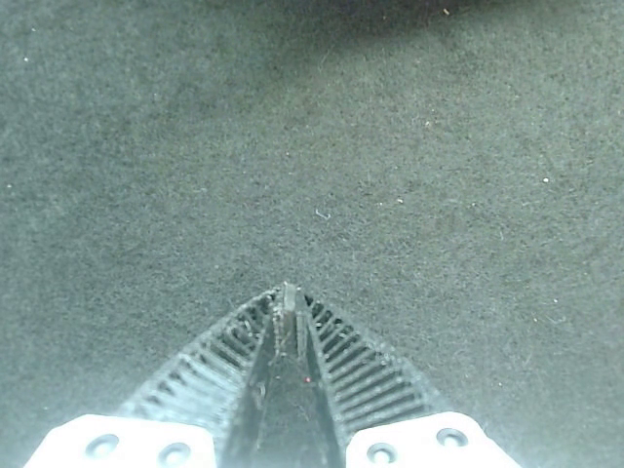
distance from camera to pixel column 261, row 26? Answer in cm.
16 cm
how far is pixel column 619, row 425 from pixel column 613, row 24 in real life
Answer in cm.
13 cm
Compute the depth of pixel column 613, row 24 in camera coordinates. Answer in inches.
6 in
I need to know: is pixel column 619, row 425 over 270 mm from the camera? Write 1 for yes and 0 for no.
0
